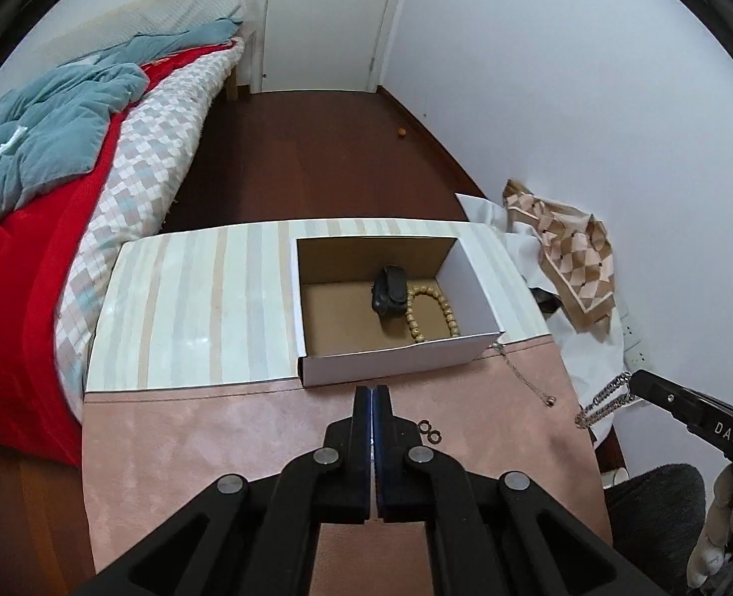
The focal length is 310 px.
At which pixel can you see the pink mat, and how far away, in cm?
[191,449], 21.4 cm

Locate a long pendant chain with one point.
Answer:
(524, 382)

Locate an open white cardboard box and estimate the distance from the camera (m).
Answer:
(391, 361), 0.254 m

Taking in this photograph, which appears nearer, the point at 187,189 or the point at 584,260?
the point at 584,260

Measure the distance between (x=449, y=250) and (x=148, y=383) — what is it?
0.35 metres

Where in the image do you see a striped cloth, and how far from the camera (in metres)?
[191, 304], 0.294 metres

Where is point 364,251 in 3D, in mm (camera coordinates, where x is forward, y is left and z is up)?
(310, 2, 47)

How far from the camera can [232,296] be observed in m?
0.31

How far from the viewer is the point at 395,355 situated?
242 mm

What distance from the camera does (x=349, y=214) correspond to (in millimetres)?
1095

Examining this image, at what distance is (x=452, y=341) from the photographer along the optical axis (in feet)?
0.81

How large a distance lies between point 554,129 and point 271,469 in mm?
1142

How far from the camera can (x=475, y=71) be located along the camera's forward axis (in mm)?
1035

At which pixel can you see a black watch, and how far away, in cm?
(390, 299), 27.9 cm

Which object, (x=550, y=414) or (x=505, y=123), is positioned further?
(x=505, y=123)

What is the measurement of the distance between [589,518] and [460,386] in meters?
0.25

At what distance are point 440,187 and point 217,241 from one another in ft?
3.90

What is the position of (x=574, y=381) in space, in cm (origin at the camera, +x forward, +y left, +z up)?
(63.0, -53.0, -20.5)

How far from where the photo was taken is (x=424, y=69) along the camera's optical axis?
1.40 m

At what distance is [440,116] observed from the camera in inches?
54.58

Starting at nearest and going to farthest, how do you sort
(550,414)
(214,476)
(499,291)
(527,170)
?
(214,476) < (550,414) < (499,291) < (527,170)

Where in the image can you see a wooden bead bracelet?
[434,314]

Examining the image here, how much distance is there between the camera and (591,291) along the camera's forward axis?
2.140ft
